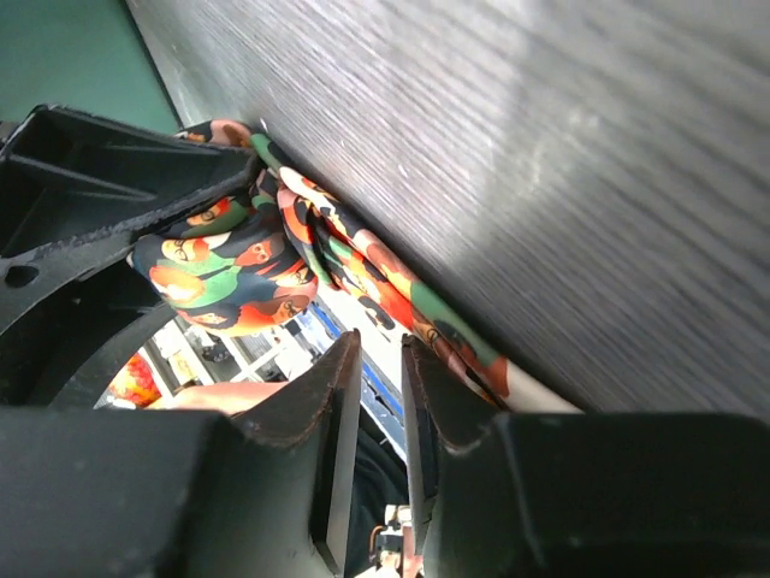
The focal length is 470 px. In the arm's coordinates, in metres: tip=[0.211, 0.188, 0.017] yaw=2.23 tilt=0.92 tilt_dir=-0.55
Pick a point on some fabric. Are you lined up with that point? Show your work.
Fabric: at (238, 267)
Spot straight below the gripper: (408, 321)
Offset right in the image ≈ -0.046 m
Offset up in the image ≈ 0.009 m
Image right, in the arm's axes = (cos(yaw), sin(yaw)) = (cos(2.23), sin(2.23)) = (-0.612, 0.790)
Image up, in the arm's axes = (-sin(yaw), cos(yaw)) = (-0.790, -0.612)
Move = offset right * image right + offset up * image up = -0.046 * (-0.612, 0.790) + 0.009 * (-0.790, -0.612) = (0.021, -0.042) m
Target = tip + move = (0.211, 0.188) + (0.021, -0.042) = (0.232, 0.146) m
Length of the move = sqrt(0.021^2 + (-0.042)^2) = 0.047 m
Lined up (within 0.02 m)? 0.047 >= 0.02, so no
